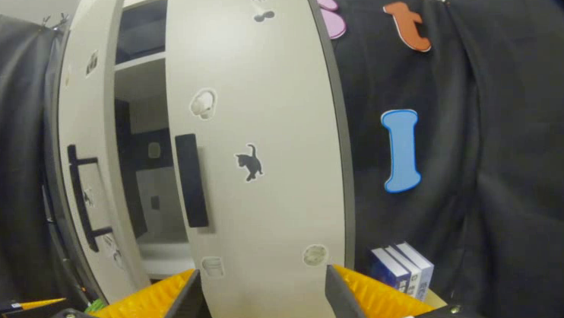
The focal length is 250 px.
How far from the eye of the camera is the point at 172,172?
0.701m

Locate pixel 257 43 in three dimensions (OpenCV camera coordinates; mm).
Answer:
(-36, -216, 357)

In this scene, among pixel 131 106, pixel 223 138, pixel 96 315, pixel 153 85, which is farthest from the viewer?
pixel 131 106

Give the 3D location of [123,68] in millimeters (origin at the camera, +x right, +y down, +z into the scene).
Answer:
(-323, -222, 392)

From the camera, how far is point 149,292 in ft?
0.318

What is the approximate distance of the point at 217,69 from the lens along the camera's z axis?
354 millimetres

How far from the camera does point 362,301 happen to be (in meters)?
0.098

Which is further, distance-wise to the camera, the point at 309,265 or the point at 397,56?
the point at 397,56

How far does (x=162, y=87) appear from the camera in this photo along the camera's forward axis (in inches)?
22.68

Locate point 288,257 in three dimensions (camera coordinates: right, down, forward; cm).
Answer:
(1.4, 18.3, 36.9)

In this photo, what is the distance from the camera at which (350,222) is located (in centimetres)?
37.6

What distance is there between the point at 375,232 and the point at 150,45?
98.5 centimetres

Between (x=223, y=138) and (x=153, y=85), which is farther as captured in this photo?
(x=153, y=85)

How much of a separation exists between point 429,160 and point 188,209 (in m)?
0.753

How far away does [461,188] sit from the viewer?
0.704 m

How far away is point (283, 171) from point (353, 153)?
0.422 metres

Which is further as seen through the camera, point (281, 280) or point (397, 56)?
point (397, 56)

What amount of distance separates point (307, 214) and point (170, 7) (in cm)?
50.7

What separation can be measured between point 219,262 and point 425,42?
3.392 ft

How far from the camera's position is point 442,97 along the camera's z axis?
0.707 meters

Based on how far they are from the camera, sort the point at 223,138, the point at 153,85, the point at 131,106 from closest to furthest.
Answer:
the point at 223,138 < the point at 153,85 < the point at 131,106

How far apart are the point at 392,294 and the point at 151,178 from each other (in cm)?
76.5

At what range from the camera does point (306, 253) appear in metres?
0.372
